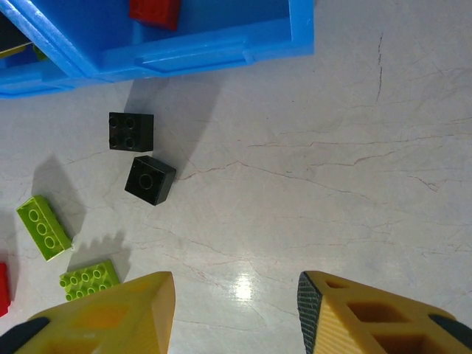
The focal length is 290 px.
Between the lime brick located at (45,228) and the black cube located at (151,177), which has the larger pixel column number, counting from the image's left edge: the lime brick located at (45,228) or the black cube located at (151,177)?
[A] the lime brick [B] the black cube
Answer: [B] the black cube
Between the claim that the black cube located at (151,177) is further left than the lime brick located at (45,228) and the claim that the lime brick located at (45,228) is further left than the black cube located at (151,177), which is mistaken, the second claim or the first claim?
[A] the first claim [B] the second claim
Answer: [A] the first claim
